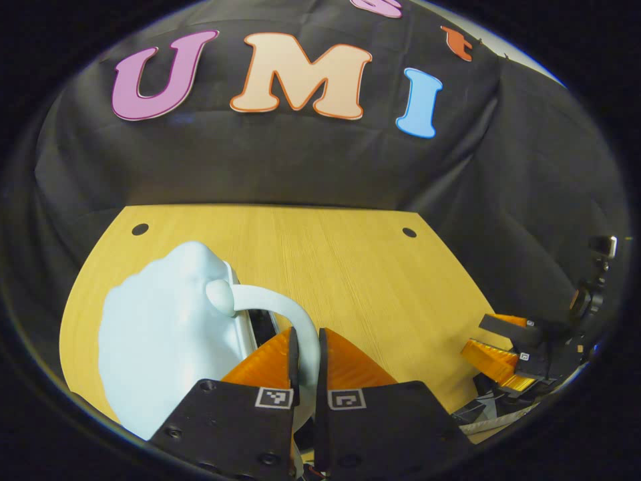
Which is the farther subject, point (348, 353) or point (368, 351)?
point (368, 351)

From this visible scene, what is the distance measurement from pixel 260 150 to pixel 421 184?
23.39 inches

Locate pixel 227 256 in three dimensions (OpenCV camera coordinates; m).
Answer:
(-0.210, 0.040, 0.448)

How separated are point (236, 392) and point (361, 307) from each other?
1.283 feet

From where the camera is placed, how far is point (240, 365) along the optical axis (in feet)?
0.275

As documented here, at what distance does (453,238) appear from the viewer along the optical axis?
83.9 cm

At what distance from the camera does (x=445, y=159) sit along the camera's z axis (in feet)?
2.180

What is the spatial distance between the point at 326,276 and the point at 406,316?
210 mm

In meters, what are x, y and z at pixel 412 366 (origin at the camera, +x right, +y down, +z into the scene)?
(0.183, 0.275, 0.319)

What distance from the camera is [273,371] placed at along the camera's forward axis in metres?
0.081

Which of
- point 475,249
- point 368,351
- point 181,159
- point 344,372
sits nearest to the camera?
point 344,372

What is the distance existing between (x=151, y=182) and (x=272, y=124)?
0.381 m

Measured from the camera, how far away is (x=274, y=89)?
0.373 metres

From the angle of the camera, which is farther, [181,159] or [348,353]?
[181,159]

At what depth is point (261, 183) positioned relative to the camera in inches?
22.26

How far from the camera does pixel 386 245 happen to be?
2.004 ft

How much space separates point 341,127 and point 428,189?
0.467 meters

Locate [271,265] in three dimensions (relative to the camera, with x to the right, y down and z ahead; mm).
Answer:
(-108, 63, 459)

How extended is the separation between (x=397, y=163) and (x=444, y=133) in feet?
0.796

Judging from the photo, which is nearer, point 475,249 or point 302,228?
point 302,228

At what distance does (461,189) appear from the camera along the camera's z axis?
28.58 inches

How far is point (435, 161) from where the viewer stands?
2.164ft

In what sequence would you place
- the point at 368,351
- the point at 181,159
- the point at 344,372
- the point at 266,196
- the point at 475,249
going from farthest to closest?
the point at 475,249
the point at 266,196
the point at 181,159
the point at 368,351
the point at 344,372
